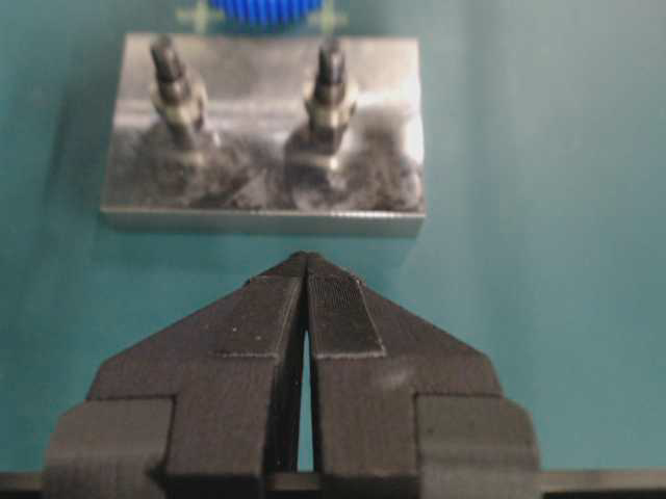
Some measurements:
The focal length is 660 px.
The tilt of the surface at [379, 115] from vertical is 89°.
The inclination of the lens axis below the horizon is 68°.
